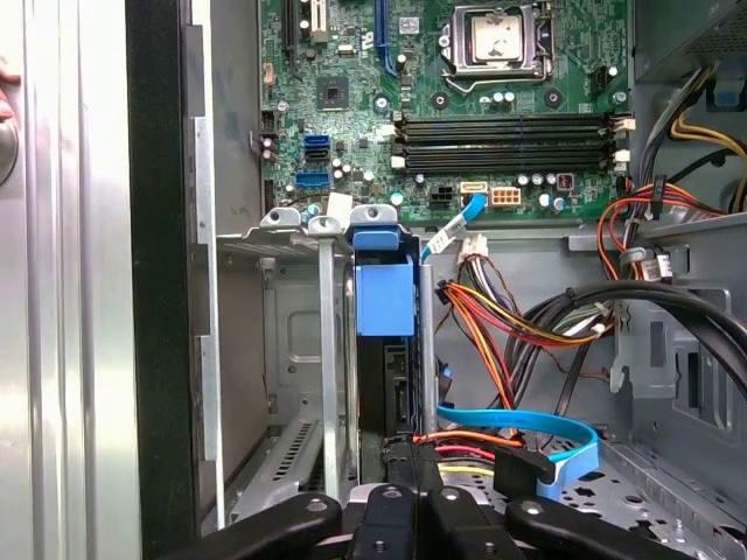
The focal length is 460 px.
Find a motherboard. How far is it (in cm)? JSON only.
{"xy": [416, 105], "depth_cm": 31.4}
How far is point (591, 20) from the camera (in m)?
0.310
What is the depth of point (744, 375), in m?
0.194
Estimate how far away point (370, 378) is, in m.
0.178
